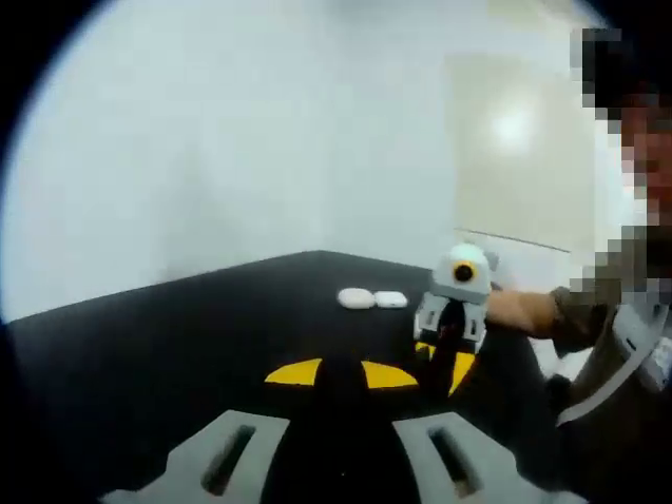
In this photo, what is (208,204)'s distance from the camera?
489 mm

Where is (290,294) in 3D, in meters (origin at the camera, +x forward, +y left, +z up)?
(0.418, 0.087, -0.082)

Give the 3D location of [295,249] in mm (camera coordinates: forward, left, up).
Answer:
(812, 147, 10)

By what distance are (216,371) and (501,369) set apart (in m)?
0.327

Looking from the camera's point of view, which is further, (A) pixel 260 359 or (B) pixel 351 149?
(B) pixel 351 149

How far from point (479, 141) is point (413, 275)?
0.514 m

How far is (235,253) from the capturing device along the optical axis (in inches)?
23.42

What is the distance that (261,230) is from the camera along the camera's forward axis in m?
0.660

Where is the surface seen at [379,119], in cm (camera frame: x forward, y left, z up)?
(74.2, -16.3, 51.2)

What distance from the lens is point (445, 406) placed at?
5.92 inches

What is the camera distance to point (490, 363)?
205 mm

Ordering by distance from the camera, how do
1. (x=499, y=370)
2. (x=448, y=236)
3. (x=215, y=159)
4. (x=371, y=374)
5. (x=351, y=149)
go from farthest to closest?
(x=351, y=149)
(x=448, y=236)
(x=215, y=159)
(x=499, y=370)
(x=371, y=374)

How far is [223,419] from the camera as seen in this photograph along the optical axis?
0.050m

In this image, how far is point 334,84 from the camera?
0.791m

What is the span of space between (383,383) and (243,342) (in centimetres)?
21.9

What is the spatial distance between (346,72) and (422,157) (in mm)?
545

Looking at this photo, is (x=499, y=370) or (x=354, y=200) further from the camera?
(x=354, y=200)

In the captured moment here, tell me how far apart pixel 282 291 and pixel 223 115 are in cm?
47.7

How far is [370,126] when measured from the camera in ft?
2.504

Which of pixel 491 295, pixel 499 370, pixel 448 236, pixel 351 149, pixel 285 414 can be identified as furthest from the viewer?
pixel 351 149

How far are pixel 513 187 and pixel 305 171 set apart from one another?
0.730m

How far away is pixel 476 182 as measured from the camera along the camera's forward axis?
60.4cm

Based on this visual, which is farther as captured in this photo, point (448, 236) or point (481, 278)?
point (448, 236)
